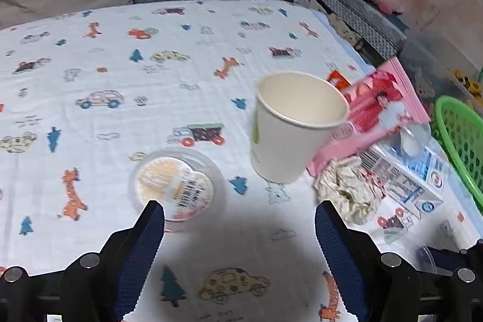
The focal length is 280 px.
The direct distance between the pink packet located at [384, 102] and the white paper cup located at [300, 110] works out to 7.9 centimeters.
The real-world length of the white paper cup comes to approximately 9.5 centimeters.
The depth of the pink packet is 22.9 centimeters.
